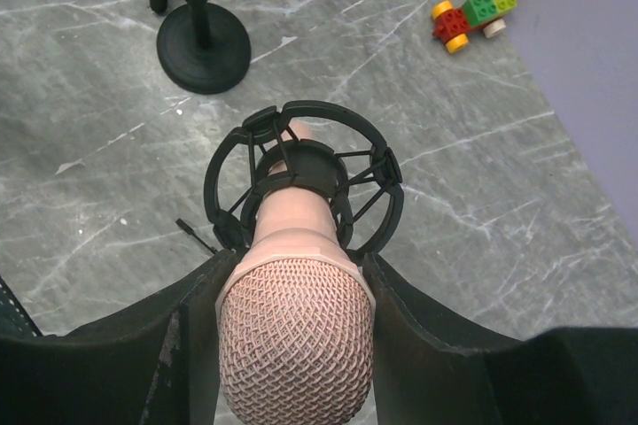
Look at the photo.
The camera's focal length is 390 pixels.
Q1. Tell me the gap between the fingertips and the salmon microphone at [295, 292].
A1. About 4.9 cm.

